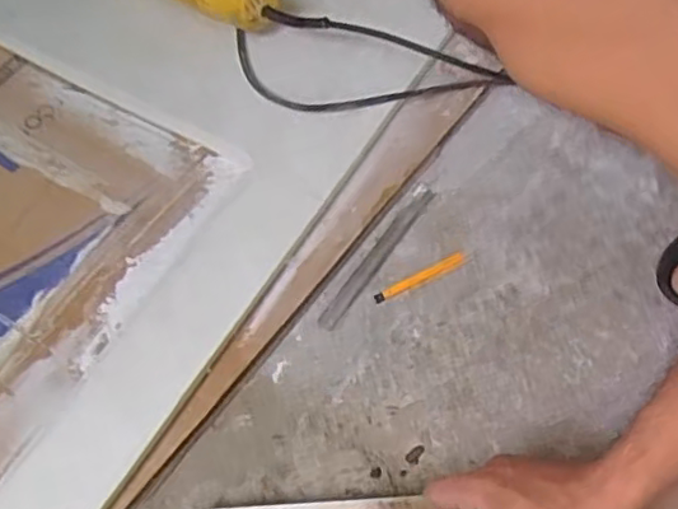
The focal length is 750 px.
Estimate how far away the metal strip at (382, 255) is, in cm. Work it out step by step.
Edge pixels: (429, 187), (322, 328)
True size parallel to the image plane ≈ 16.6 cm
Size in the image = sqrt((429 - 322)^2 + (328 - 187)^2) = 177 px
Depth = focal length * true size / size in the image = 750 * 16.6 / 177 = 70.3 cm
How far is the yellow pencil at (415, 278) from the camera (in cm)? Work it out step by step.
Edge pixels: (374, 301), (465, 256)
True size parallel to the image plane ≈ 9.3 cm
Size in the image = sqrt((465 - 374)^2 + (301 - 256)^2) = 102 px
Depth = focal length * true size / size in the image = 750 * 9.3 / 102 = 68.4 cm
